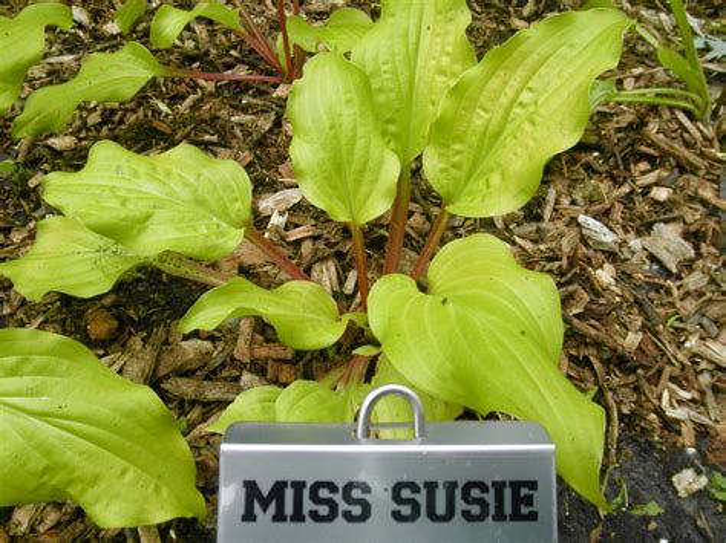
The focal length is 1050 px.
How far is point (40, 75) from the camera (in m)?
0.505
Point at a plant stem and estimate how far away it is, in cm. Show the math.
Position in the image: (222, 75)
Opposite edges: (169, 72), (282, 80)
Size in the image = √((282 - 169)² + (80 - 72)²) = 113 px
Physical size ≈ 5.1 cm
Depth = focal length × physical size / size in the image = 1050 × 5.1 / 113 = 47.4 cm
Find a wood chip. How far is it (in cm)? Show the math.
Position in the image: (202, 389)
Opposite edges: (161, 386), (239, 392)
Size in the image = √((239 - 161)² + (392 - 386)²) = 78 px
Physical size ≈ 2.9 cm
Depth = focal length × physical size / size in the image = 1050 × 2.9 / 78 = 39.0 cm
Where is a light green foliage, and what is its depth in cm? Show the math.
Position in the image: (492, 347)
Opposite edges: (397, 274), (605, 503)
Size in the image = √((605 - 397)² + (503 - 274)²) = 309 px
Physical size ≈ 9.5 cm
Depth = focal length × physical size / size in the image = 1050 × 9.5 / 309 = 32.3 cm
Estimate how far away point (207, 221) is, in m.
0.379
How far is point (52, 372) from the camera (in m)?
0.335
